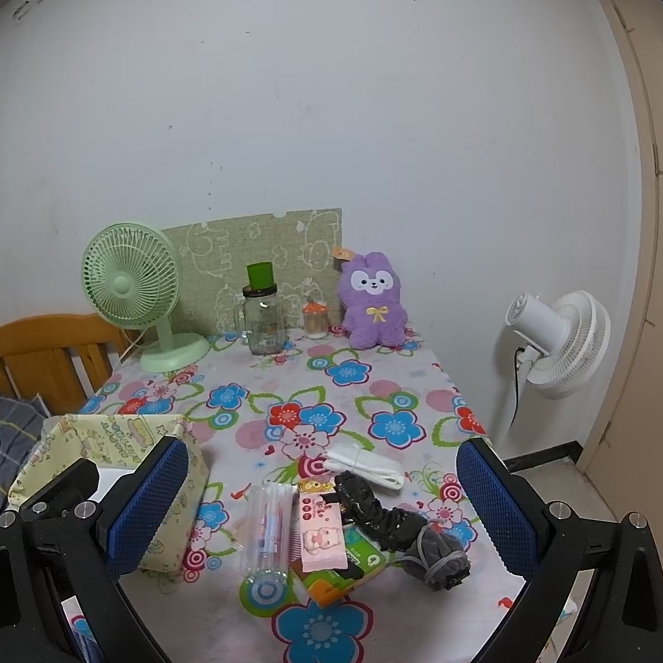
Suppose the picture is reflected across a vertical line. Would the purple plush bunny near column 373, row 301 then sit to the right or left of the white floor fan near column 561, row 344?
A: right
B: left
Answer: A
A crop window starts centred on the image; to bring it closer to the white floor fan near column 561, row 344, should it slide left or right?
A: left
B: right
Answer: B
